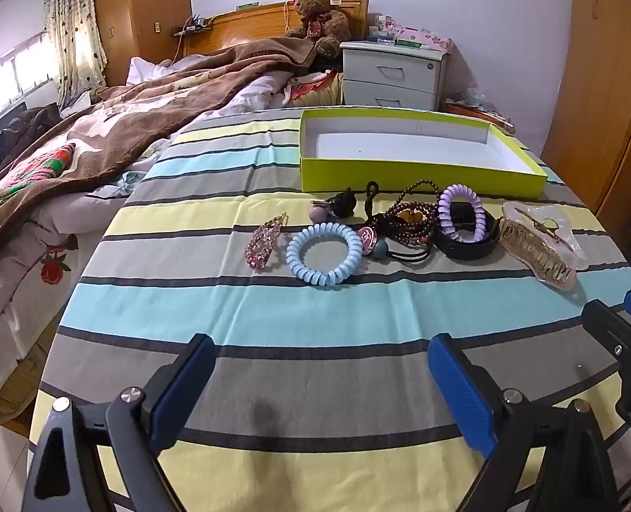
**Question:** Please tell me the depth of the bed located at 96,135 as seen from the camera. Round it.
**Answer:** 0.66 m

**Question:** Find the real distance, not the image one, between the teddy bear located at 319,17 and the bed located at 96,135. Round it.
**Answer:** 1.06 m

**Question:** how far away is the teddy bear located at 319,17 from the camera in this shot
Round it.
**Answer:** 0.94 m

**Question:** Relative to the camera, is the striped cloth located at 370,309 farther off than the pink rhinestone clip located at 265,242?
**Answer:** No

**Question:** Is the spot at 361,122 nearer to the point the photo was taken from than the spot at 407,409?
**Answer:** No

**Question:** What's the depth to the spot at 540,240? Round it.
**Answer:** 0.16 m

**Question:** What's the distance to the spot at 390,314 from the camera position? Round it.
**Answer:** 0.16 m

